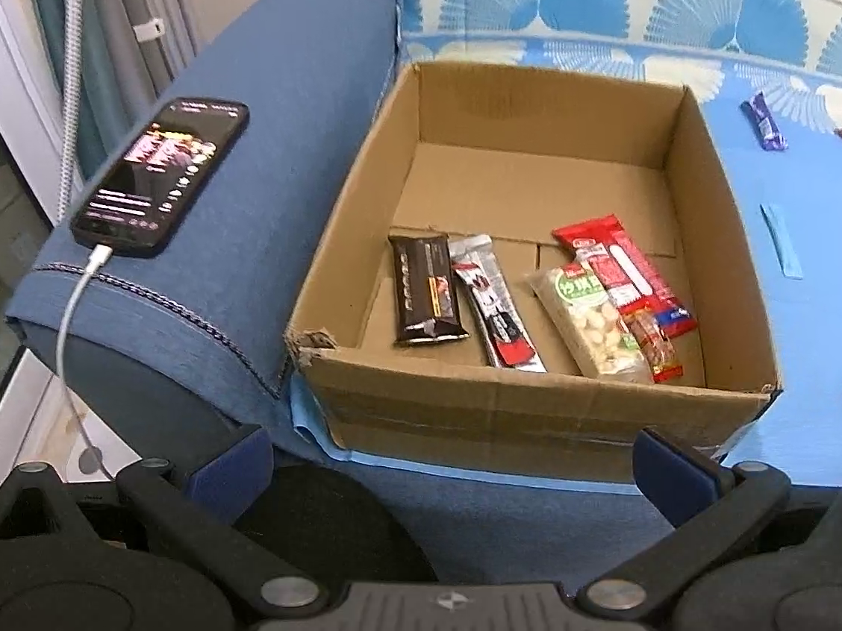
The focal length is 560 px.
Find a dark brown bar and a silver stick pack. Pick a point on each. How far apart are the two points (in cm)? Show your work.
Dark brown bar: pixel (428, 290), depth ≈ 41.9 cm
Silver stick pack: pixel (496, 305), depth ≈ 41.0 cm
Offset in the image plane ≈ 5.1 cm
Depth offset = 41.9 − 41.0 = 0.9 cm
Distance = √(offset in the image plane² + depth offset²) = √(5.1² + 0.9²) = 5.2 cm
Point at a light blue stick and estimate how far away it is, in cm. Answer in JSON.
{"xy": [781, 242], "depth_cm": 50.3}
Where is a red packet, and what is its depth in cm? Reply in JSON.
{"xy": [620, 275], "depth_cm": 42.9}
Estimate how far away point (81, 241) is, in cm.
29.1
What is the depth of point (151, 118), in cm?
37.8
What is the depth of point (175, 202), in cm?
31.5
